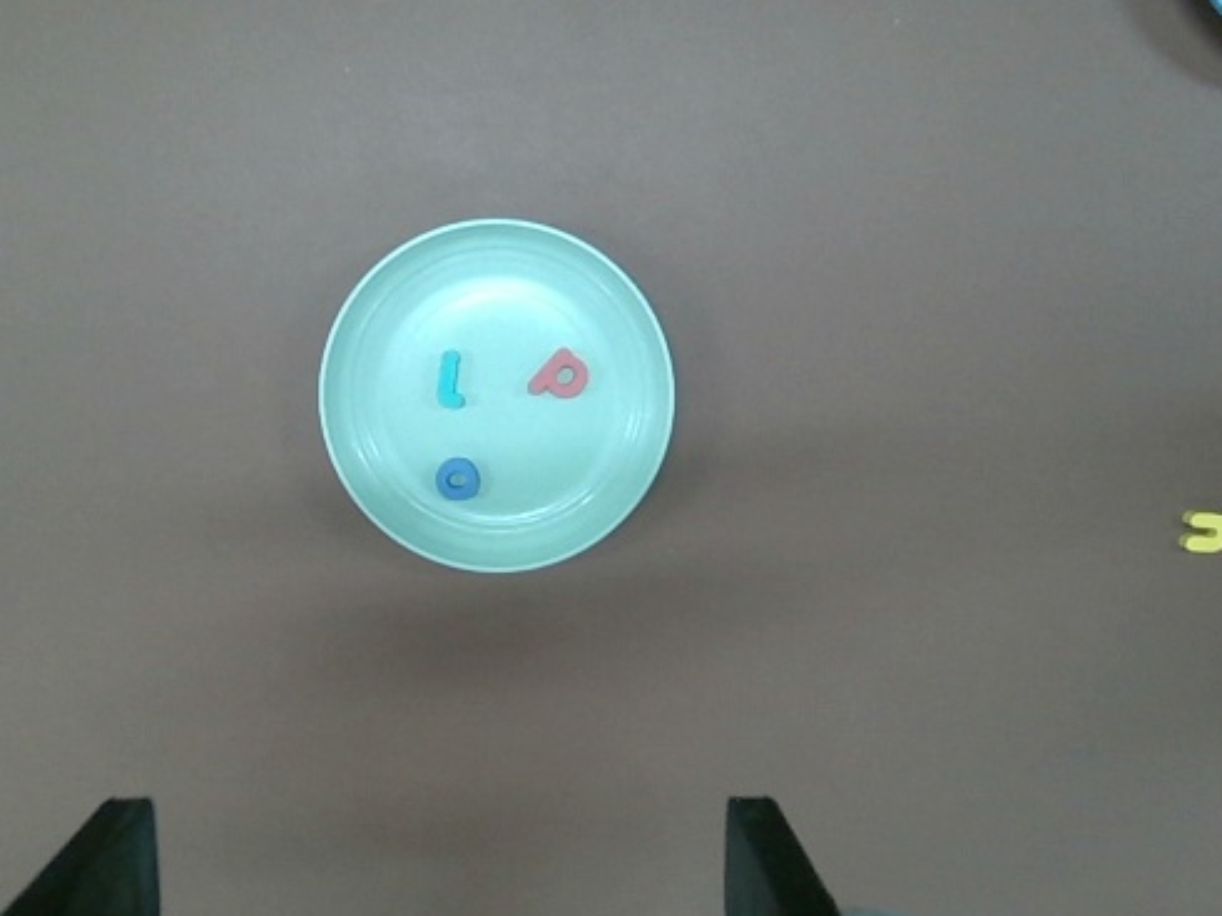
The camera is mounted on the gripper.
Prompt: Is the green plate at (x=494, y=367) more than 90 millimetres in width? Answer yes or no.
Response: Yes

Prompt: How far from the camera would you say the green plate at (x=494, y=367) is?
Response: 21.8 inches

